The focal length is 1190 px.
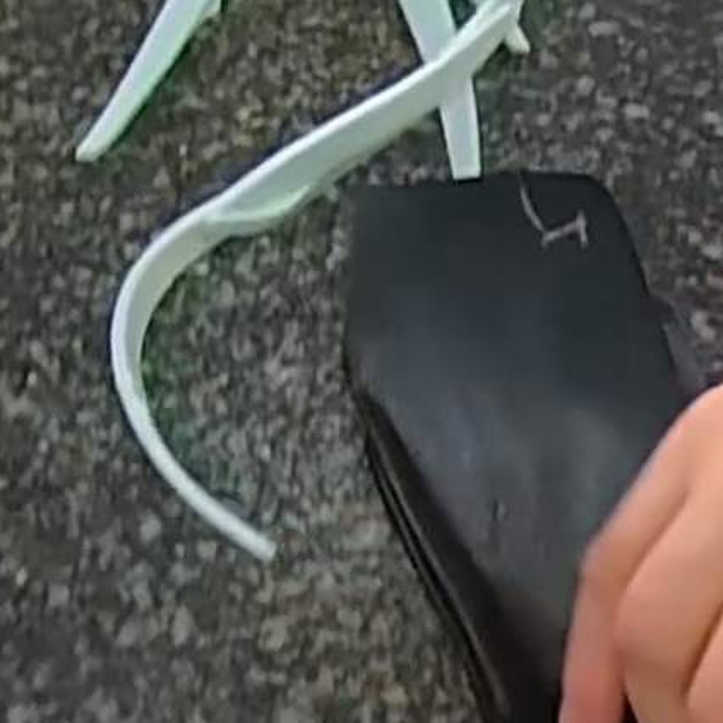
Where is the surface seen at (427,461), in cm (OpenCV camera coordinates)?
(1.4, 2.2, 25.9)

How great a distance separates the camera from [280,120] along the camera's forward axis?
331mm

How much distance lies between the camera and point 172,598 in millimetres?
256

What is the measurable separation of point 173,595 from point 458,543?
0.062 m

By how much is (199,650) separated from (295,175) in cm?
11.9

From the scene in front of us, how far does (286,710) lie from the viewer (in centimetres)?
24.4

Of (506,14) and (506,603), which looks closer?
(506,603)

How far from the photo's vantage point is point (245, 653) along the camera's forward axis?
0.250 m

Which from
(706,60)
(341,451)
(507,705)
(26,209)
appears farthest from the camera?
(706,60)

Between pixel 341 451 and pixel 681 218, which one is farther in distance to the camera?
pixel 681 218

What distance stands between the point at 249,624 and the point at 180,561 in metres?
0.021

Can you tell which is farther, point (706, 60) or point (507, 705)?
point (706, 60)

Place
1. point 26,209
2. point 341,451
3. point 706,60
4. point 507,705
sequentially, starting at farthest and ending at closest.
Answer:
1. point 706,60
2. point 26,209
3. point 341,451
4. point 507,705

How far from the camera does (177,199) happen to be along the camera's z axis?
316 millimetres

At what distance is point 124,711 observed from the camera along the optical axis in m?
0.243

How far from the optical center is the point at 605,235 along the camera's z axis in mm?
254

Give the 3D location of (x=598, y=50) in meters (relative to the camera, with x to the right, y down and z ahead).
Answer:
(0.070, -0.092, 0.349)

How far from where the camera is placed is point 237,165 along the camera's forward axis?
322 millimetres

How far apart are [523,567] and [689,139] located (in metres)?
0.145

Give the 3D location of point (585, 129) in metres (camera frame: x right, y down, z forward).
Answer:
(0.063, -0.065, 0.332)

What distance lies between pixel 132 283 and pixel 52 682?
0.093 meters

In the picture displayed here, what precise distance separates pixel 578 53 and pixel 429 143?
0.057 meters

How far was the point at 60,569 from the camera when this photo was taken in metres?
0.260
